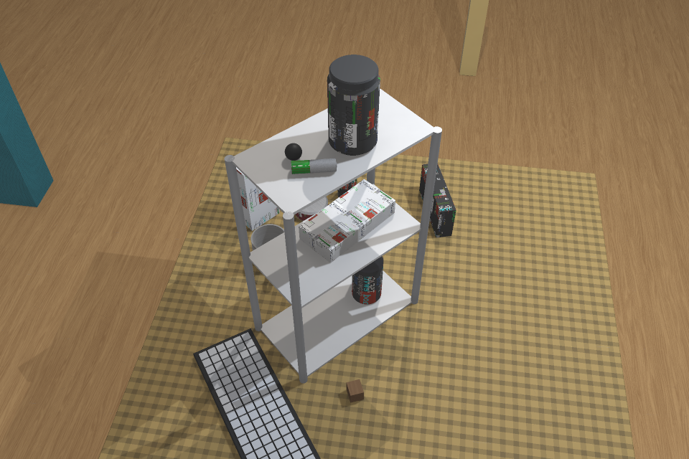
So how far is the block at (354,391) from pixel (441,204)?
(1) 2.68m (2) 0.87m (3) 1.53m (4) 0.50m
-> 4
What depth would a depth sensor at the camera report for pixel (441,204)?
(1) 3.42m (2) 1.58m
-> 2
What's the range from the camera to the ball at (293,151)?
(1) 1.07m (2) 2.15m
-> 1
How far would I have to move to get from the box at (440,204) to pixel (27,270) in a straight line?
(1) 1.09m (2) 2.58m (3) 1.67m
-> 3
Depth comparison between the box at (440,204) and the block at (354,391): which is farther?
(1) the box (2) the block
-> 1
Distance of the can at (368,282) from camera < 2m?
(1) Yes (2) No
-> 1
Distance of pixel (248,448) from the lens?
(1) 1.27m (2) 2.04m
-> 1
